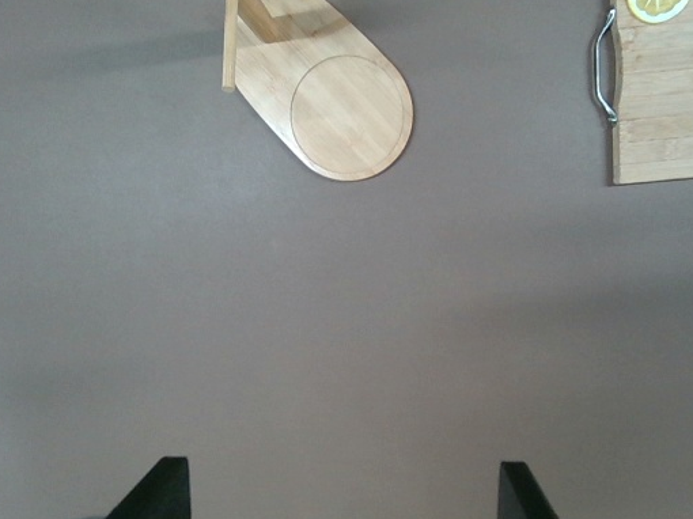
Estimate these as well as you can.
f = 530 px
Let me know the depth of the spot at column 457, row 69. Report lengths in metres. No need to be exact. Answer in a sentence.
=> Along the camera's viewing axis, the spot at column 457, row 69 is 0.56 m out.
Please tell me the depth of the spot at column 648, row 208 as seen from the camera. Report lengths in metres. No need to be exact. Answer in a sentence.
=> In this image, the depth of the spot at column 648, row 208 is roughly 0.56 m.
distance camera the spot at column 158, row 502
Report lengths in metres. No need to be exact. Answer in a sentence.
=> The spot at column 158, row 502 lies at roughly 0.13 m from the camera.
